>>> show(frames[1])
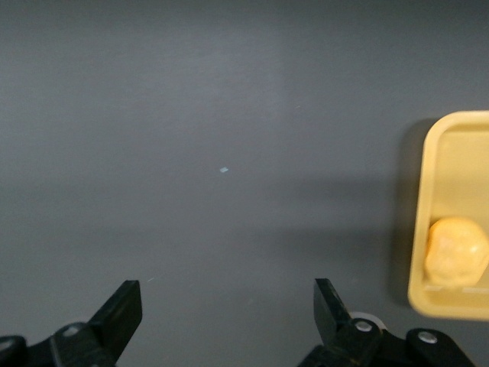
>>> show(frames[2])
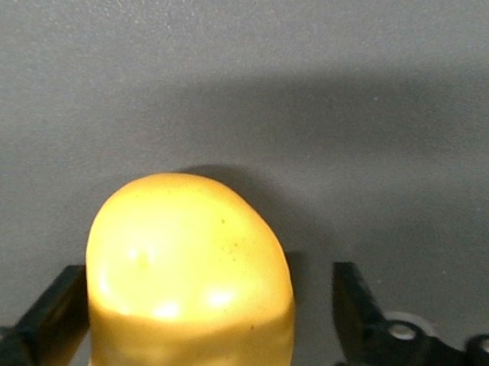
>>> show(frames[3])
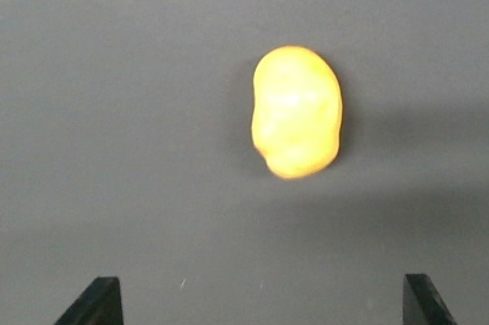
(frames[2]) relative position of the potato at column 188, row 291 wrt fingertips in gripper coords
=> left 0.003 m, up 0.024 m and back 0.046 m
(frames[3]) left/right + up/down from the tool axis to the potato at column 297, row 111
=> right 0.012 m and up 0.057 m
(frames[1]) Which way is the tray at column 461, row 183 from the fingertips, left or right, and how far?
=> right 0.284 m
